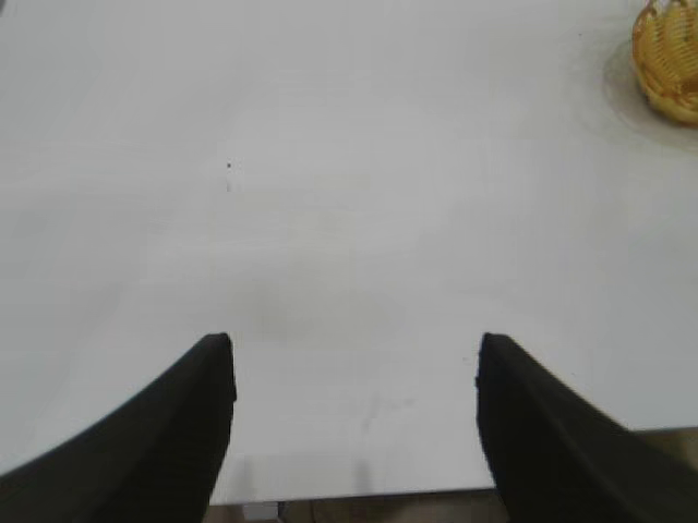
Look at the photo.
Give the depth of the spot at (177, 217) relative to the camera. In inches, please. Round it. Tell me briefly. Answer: Its depth is about 15 inches.
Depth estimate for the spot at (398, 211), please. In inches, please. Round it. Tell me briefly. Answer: Somewhere near 15 inches.
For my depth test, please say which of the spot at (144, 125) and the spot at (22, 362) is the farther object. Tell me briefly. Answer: The farther one is the spot at (144, 125).
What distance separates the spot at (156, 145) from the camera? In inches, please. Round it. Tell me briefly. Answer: Estimated at 16 inches.
